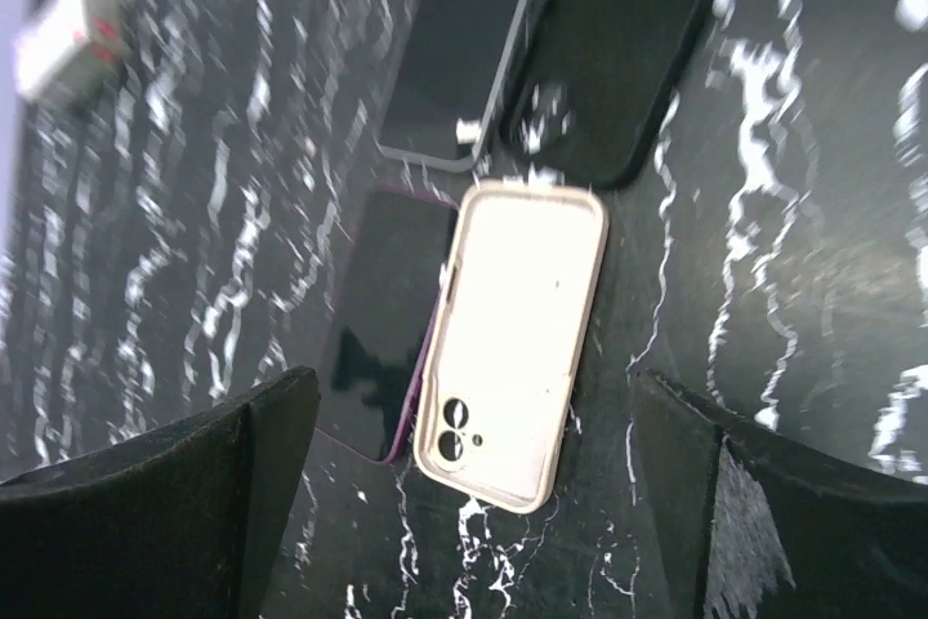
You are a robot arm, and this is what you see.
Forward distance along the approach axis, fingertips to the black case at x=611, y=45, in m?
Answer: Looks like 0.176 m.
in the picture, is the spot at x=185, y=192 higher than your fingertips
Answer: Yes.
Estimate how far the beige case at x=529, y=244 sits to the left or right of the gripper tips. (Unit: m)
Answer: 0.023 m to the right, roughly.
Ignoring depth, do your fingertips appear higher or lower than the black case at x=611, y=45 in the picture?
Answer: The fingertips are lower in the picture.
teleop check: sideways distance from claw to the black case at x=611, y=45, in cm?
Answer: That's 6.1 cm to the right.
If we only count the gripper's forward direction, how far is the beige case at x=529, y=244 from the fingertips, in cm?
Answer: It's 12.0 cm.
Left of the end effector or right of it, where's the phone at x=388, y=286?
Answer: From what I can see, left.
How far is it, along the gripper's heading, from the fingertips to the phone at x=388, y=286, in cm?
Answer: 13.5 cm or so.
